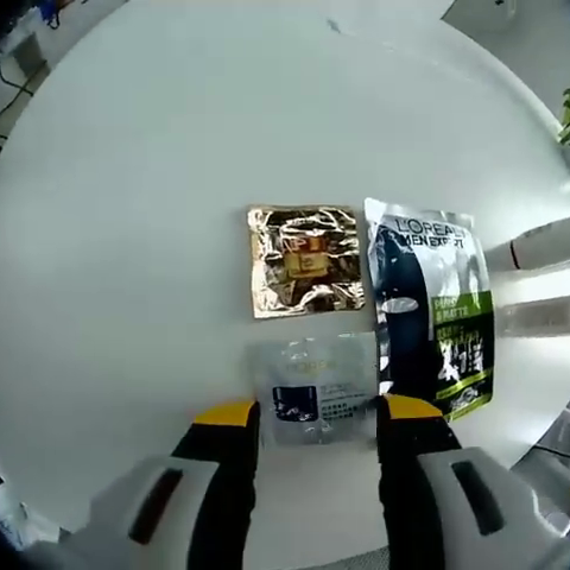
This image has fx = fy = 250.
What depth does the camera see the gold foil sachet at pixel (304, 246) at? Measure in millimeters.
138 millimeters
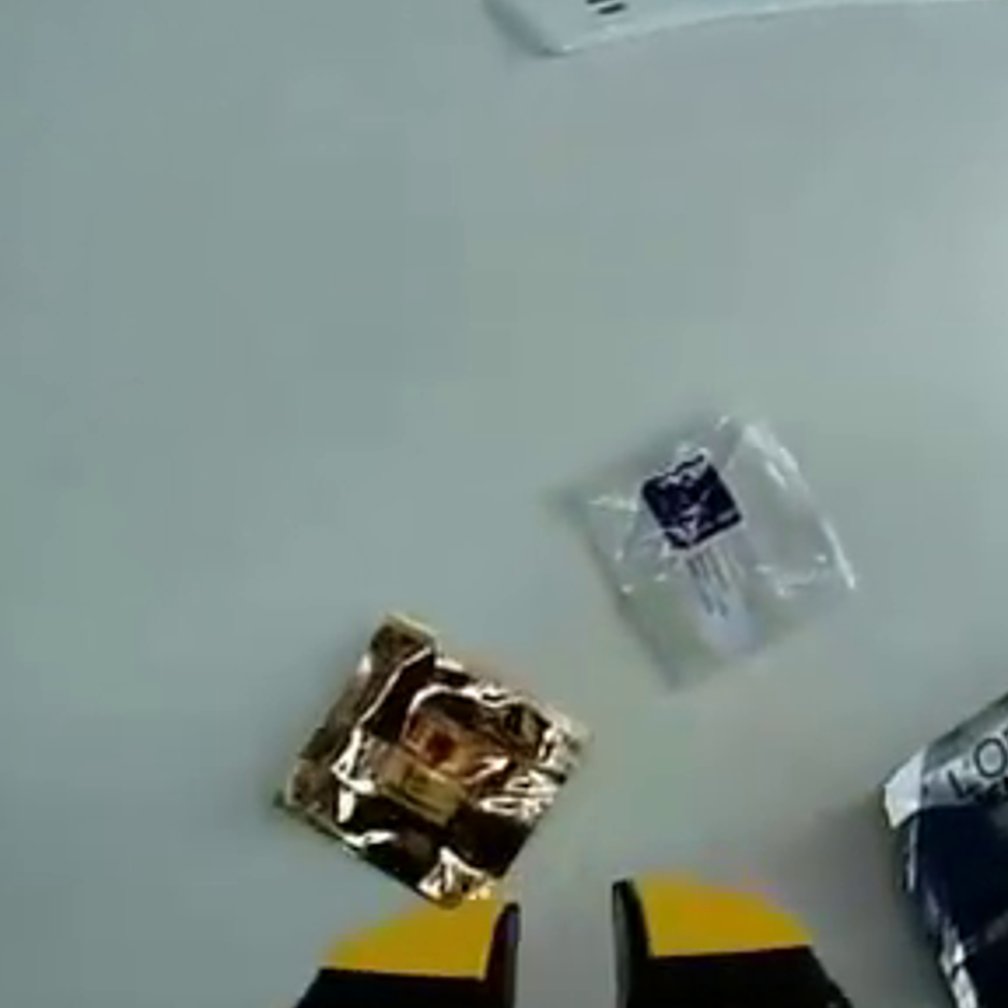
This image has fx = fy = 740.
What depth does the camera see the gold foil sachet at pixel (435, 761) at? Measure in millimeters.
188 millimeters
